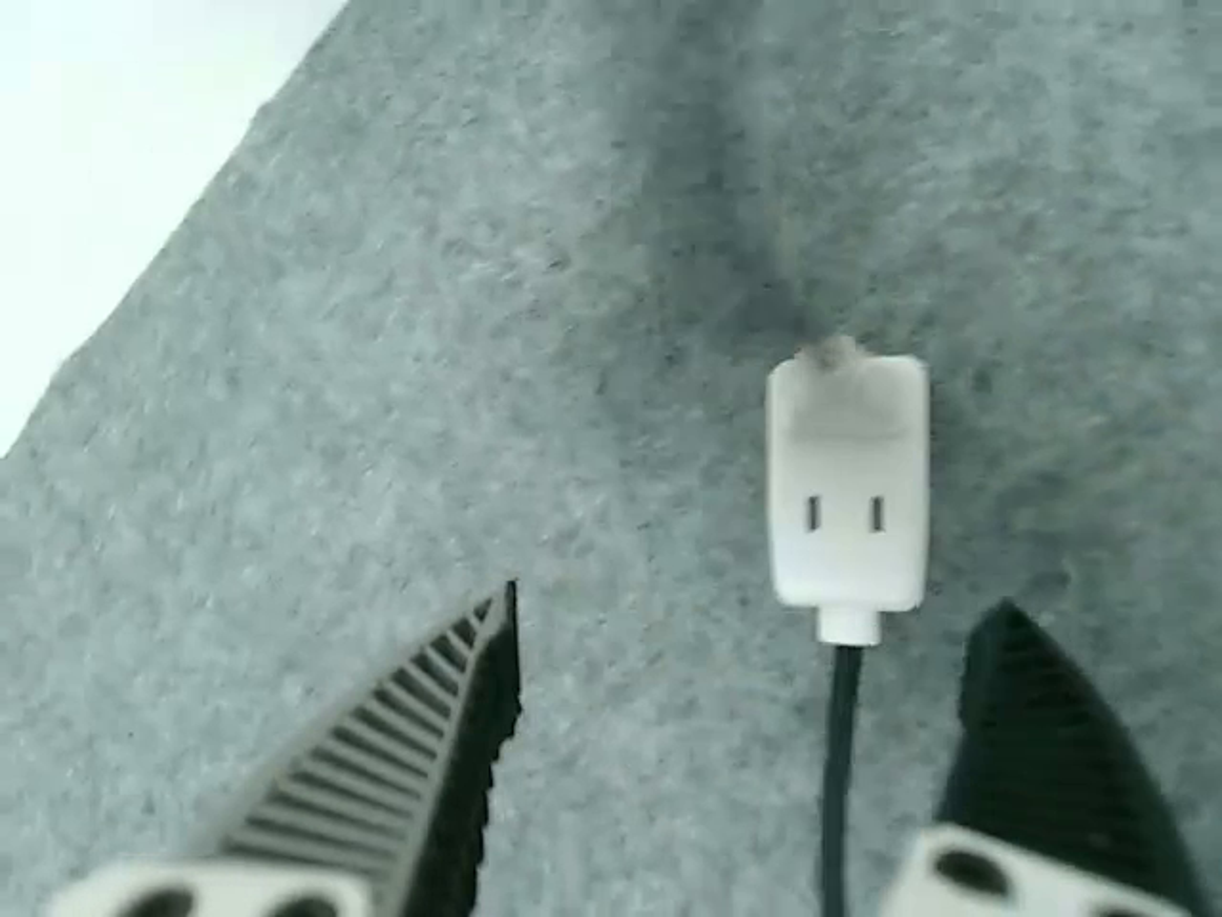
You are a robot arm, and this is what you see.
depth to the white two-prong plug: 16.6 cm.
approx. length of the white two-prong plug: 6.3 cm.
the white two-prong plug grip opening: 3.0 cm.
